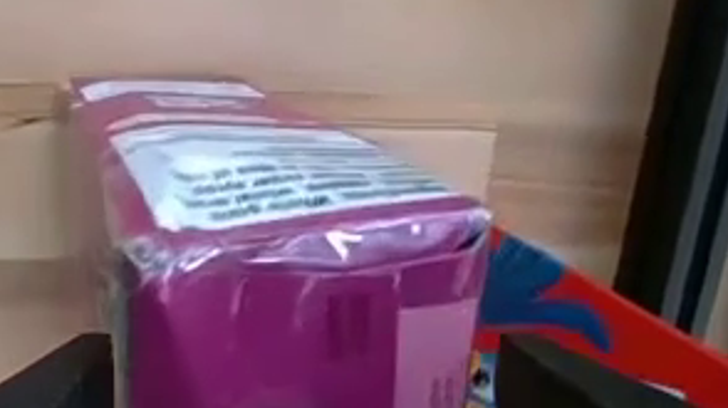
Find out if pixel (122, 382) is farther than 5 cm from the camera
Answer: yes
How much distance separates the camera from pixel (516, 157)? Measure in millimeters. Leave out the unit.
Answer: 234
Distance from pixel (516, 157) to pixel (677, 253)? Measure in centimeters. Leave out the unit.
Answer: 5.3
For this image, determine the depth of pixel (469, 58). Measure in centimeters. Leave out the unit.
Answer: 22.0
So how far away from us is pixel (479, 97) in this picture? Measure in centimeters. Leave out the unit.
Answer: 22.4
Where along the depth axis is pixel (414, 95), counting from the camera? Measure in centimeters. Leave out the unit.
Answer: 21.6
